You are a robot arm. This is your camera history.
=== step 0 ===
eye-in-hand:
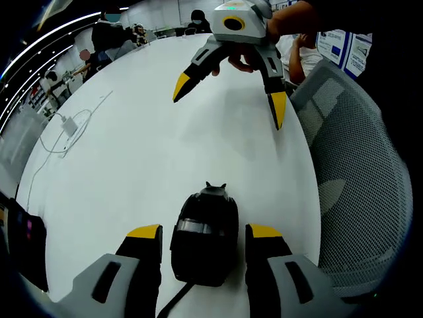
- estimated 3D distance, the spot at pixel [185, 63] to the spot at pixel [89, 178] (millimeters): 507
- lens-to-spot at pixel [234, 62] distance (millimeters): 194
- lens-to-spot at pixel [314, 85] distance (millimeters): 218
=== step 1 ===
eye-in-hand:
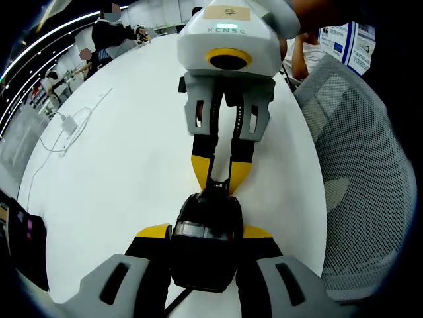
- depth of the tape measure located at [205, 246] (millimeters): 69
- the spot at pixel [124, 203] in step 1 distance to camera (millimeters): 171
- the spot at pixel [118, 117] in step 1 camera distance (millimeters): 275
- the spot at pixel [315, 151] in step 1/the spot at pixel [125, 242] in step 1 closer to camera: spot at pixel [125, 242] in step 1
